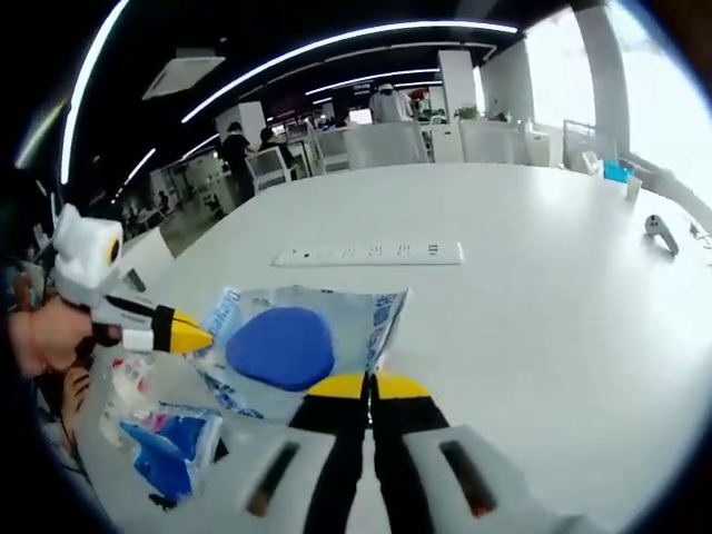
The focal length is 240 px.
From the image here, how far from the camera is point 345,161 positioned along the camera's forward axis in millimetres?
2245

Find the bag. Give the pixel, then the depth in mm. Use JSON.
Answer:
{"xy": [354, 317], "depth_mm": 169}

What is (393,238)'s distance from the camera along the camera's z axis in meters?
0.369

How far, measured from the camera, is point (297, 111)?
2710 millimetres

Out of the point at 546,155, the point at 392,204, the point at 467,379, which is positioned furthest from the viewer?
the point at 546,155

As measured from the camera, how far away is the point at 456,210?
1.351 feet

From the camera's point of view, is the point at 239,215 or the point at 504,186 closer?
the point at 504,186

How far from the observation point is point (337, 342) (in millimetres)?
160

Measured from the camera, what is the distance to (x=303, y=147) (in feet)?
10.381

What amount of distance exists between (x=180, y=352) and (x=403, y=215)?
1.350 feet

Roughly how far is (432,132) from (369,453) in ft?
9.677

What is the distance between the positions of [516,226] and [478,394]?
30.3 centimetres

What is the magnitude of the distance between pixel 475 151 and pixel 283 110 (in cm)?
296.7

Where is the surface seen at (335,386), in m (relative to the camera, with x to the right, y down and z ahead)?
(-0.013, 0.051, 0.092)

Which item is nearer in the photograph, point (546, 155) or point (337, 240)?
point (337, 240)

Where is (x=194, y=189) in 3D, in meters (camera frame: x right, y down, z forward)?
(-4.100, -1.930, 4.224)

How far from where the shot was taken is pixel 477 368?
0.563 ft

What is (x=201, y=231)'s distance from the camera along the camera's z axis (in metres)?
3.420

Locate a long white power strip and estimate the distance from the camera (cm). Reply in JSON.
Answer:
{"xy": [369, 255], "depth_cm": 34.2}
